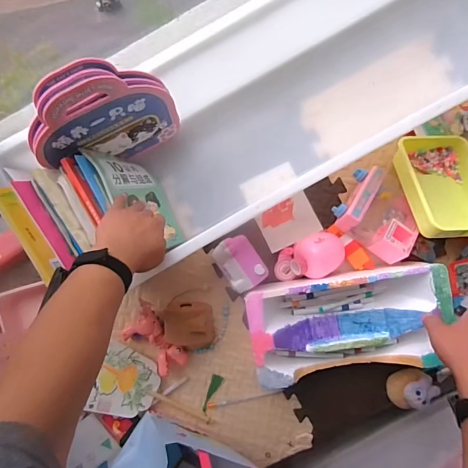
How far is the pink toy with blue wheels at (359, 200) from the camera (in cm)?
65.9
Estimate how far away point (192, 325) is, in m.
0.674
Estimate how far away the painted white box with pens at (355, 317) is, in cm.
64.8
